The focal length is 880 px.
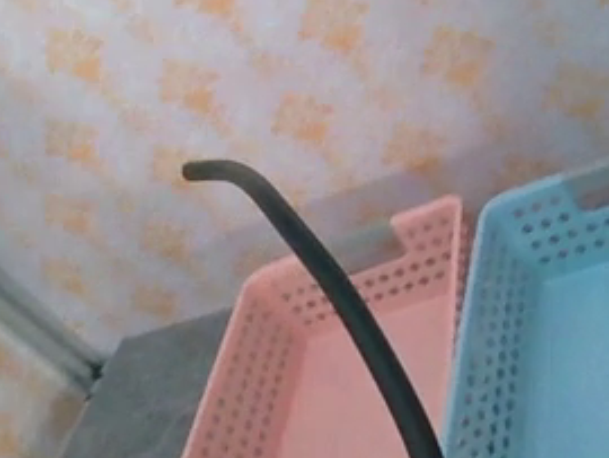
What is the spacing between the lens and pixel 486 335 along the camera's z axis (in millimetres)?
568

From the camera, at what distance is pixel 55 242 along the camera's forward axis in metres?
0.934

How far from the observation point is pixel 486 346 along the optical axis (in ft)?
1.848

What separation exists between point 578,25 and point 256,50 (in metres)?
0.246

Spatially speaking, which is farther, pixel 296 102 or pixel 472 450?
pixel 296 102

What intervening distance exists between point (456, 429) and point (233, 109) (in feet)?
1.179

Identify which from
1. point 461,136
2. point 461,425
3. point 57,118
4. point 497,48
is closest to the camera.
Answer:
point 461,425

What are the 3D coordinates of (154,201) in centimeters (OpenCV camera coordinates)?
(-13.3, -2.3, 85.2)

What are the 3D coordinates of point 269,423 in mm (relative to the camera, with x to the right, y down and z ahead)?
(-27, 154, 706)

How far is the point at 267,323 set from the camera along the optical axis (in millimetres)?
751

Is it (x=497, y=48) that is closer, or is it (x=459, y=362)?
(x=459, y=362)

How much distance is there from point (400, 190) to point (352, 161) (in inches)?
1.86

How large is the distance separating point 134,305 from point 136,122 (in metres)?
0.248

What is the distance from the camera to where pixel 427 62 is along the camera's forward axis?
0.667m

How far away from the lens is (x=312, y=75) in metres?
0.707

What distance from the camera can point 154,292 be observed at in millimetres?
945

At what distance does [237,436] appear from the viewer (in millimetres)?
675

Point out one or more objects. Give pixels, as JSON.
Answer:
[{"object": "single black cable", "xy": [375, 362]}]
